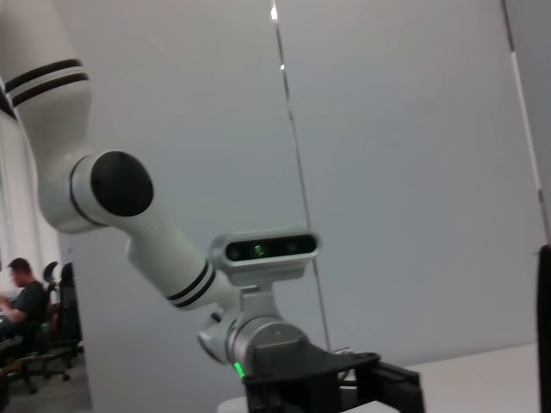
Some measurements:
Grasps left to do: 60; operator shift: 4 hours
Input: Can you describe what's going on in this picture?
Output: A white robot arm with black details reaches down from the upper left, with a camera-like device and a dark gripper near its end. Behind it are plain pale grey panels, and a white surface shows at the lower right. At the far left, a person in dark clothes sits in an office area with black chairs.
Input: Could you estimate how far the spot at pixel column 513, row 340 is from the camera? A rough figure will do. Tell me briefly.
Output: The camera is 905 mm from the spot at pixel column 513, row 340.
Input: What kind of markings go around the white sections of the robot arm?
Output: Pairs of black bands wrap around the white sections.
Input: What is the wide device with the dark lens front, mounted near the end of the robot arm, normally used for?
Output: Capturing images
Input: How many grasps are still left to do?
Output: 60 grasps
